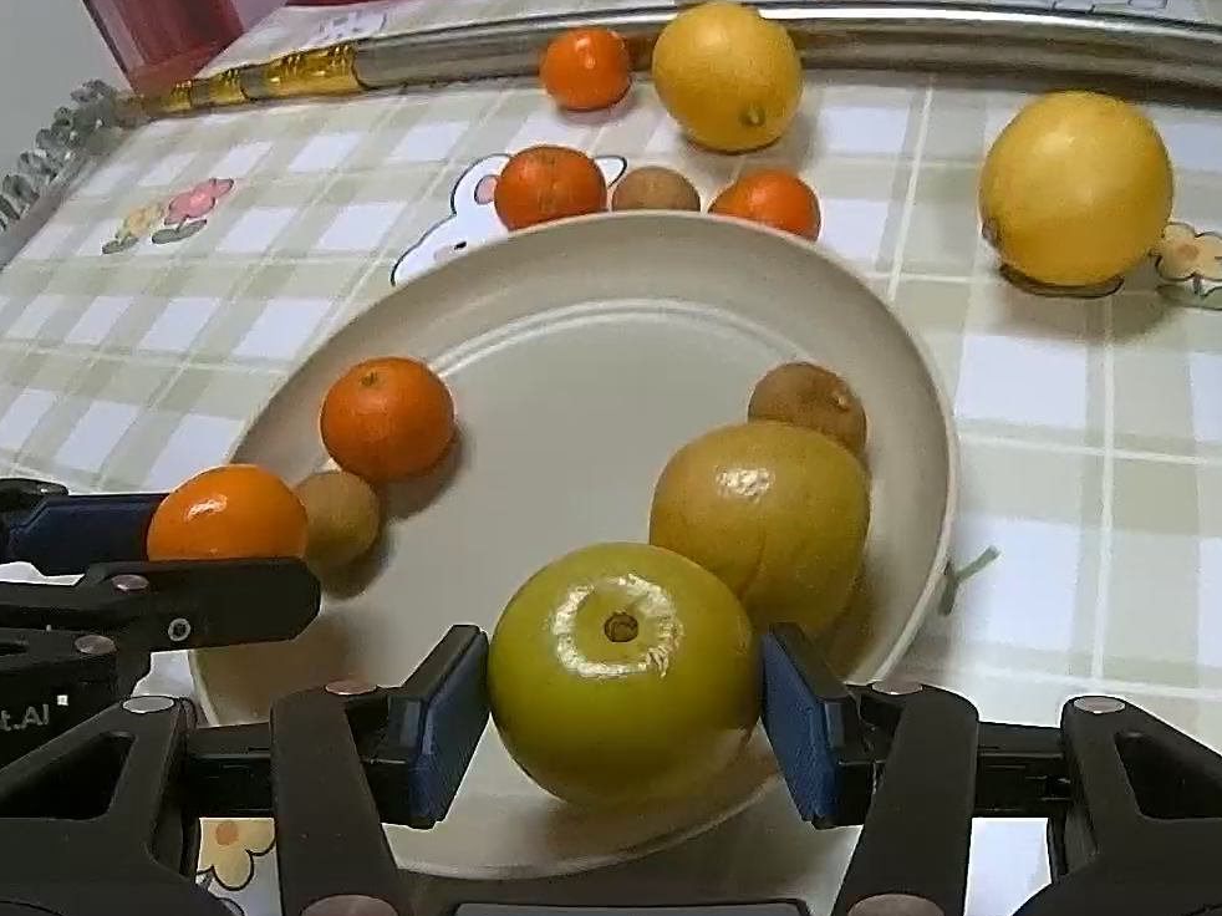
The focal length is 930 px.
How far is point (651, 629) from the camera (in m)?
0.12
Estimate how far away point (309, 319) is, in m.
0.36
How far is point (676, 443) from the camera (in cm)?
25.7
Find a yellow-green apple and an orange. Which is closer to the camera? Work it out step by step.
Yellow-green apple: pixel (622, 687), depth ≈ 11.8 cm
Orange: pixel (224, 512), depth ≈ 20.8 cm
Comparison: 11.8 < 20.8
Answer: yellow-green apple
